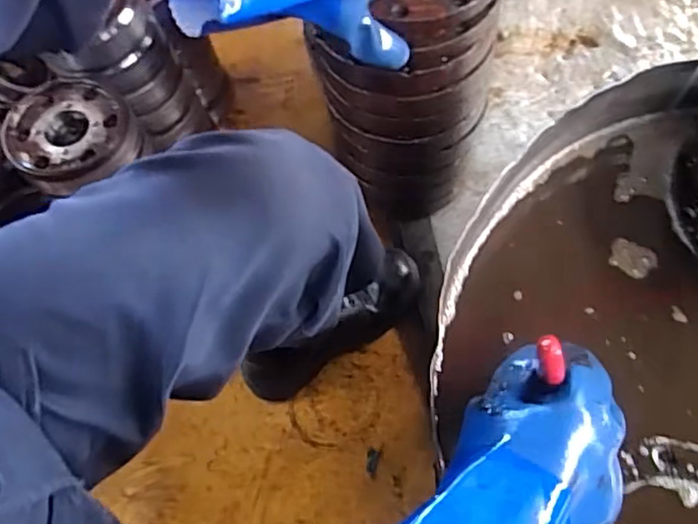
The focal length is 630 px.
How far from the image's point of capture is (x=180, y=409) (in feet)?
2.779

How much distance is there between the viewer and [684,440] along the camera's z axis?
448 millimetres

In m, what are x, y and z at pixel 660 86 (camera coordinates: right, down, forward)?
(0.276, -0.156, 0.536)

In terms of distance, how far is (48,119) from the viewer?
2.305ft

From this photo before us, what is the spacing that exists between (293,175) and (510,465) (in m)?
0.220

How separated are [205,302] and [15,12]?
18.4 centimetres

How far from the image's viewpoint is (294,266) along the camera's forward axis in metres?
0.431

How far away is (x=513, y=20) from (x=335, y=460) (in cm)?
74.5

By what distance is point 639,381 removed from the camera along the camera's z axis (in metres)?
0.473

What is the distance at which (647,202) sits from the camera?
21.26 inches

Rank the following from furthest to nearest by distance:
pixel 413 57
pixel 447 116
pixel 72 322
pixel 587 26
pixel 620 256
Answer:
pixel 587 26 → pixel 447 116 → pixel 413 57 → pixel 620 256 → pixel 72 322

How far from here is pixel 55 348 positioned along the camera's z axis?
16.68 inches

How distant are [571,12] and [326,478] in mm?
831

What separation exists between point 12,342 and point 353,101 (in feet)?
1.371

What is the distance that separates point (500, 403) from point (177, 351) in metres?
0.212

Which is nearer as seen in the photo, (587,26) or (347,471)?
(347,471)

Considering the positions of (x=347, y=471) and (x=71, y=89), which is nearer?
(x=71, y=89)

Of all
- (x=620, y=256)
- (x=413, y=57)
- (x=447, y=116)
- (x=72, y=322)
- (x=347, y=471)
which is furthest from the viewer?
(x=347, y=471)

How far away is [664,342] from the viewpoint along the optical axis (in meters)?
0.483

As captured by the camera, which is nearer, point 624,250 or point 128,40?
point 624,250

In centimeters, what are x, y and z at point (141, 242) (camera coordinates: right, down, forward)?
(-12.6, -1.2, 41.2)

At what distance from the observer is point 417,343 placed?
84.0 cm

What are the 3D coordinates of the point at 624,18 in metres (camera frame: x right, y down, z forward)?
(0.459, -0.405, 1.014)
